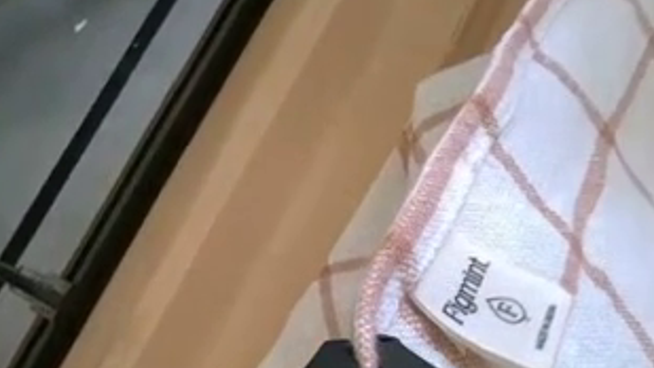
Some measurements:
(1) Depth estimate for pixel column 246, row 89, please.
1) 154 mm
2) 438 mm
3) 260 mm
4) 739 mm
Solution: 2) 438 mm
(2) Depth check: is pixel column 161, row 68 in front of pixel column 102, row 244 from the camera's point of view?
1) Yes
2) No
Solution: 2) No
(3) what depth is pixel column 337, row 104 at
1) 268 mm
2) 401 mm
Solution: 2) 401 mm
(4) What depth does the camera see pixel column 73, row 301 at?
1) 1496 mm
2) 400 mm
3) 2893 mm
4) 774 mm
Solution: 2) 400 mm
